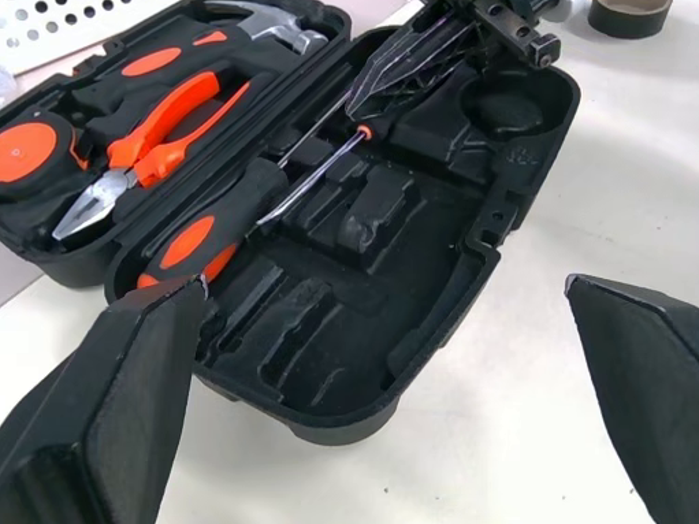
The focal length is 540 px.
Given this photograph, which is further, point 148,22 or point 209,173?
point 148,22

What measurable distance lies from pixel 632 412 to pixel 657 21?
0.404 m

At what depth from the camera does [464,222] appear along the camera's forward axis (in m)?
0.271

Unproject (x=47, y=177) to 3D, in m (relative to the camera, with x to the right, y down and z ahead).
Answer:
(-0.152, -0.043, 0.270)

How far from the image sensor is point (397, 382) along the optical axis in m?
0.210

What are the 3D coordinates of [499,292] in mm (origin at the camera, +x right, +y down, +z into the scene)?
(75, 15, 272)

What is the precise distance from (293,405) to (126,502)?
0.156 meters

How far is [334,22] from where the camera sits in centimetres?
35.9

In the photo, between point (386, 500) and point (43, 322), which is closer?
point (386, 500)

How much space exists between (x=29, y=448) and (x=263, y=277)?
0.195m

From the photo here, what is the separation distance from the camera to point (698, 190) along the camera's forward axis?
1.004 feet

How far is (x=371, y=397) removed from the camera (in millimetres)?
223

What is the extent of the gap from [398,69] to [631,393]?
218 millimetres

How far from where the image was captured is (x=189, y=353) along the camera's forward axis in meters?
0.095

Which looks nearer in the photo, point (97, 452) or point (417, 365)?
point (97, 452)

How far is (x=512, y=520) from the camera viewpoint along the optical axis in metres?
0.210

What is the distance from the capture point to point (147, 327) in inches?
2.97
